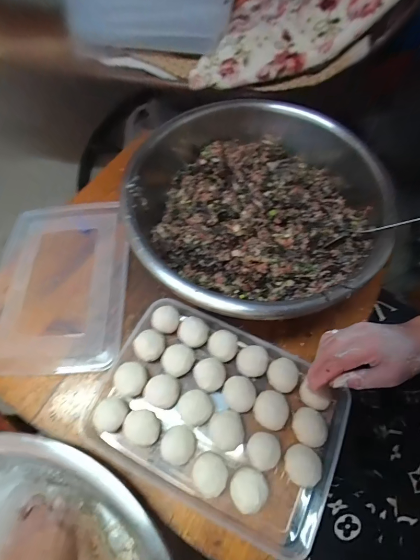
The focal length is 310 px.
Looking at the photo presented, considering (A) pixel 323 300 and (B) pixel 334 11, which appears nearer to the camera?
(A) pixel 323 300

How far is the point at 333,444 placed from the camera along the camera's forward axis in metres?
0.40

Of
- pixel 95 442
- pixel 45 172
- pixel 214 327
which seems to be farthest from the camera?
pixel 45 172

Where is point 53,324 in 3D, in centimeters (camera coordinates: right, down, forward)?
(-24.3, 6.8, 48.4)

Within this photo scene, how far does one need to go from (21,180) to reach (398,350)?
1.57 m

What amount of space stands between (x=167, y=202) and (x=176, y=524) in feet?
1.52

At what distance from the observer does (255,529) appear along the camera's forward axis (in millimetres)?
368

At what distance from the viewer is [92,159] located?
1357 millimetres

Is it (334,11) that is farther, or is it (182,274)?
(334,11)

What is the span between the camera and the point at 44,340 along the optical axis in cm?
47.3

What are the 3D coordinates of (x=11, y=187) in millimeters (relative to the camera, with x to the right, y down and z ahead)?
(-893, -415, 1408)

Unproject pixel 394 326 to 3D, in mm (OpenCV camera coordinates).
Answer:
(212, 53, 359)

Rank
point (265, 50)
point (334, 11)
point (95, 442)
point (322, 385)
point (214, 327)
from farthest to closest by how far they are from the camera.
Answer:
point (265, 50) > point (334, 11) > point (214, 327) > point (95, 442) > point (322, 385)

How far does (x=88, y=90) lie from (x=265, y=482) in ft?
4.46

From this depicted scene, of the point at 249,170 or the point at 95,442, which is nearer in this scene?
the point at 95,442

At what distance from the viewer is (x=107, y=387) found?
1.460ft

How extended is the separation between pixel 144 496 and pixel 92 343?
0.22m

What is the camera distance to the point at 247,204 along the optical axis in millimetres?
499

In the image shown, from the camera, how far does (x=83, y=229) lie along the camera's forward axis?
563 mm

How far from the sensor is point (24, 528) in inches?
14.20

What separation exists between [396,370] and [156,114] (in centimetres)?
123.8

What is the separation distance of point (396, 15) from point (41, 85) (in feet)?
4.03

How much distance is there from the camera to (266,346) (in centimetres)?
44.4
